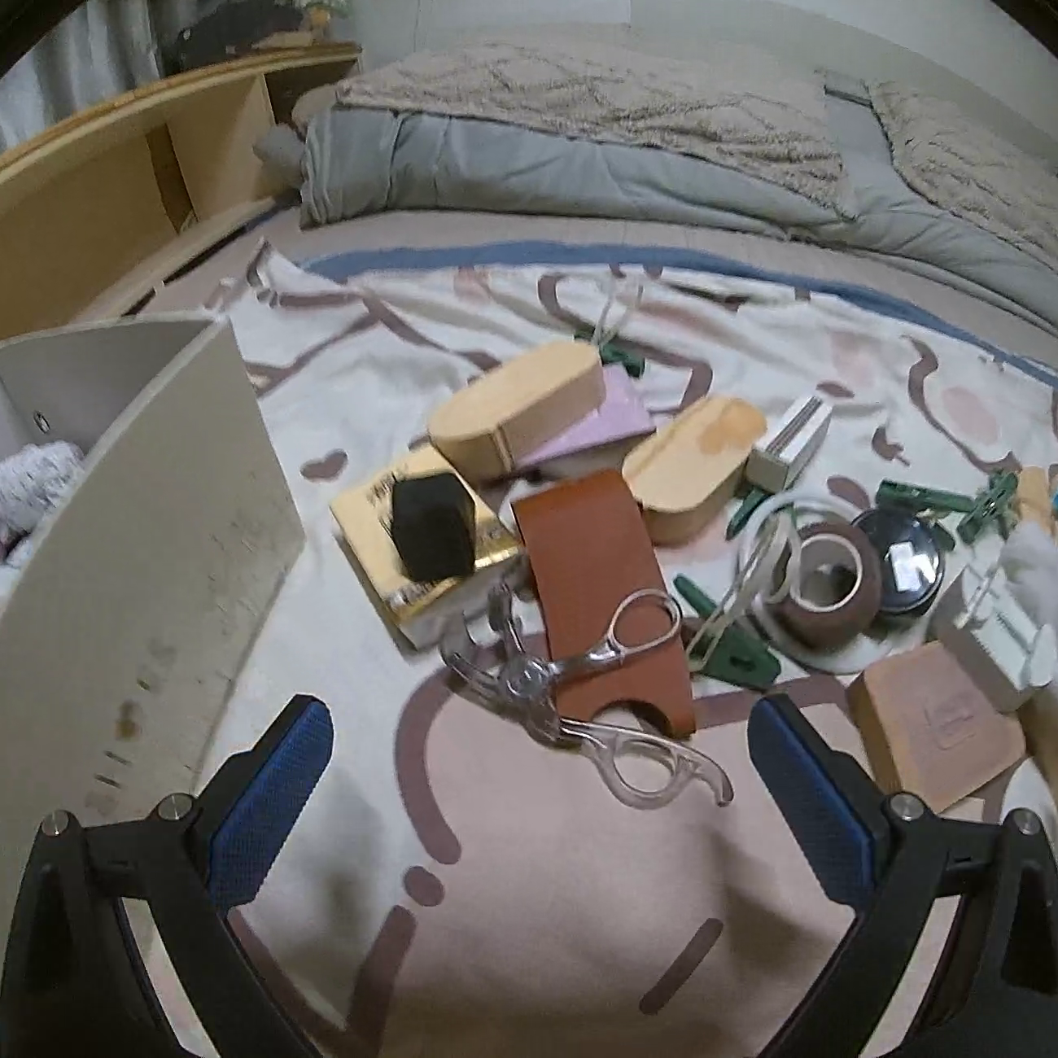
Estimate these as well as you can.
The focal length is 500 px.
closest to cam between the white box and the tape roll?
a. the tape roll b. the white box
b.

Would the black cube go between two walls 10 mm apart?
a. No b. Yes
a.

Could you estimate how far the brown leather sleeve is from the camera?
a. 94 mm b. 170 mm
b.

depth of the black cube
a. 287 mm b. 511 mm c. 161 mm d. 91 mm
c.

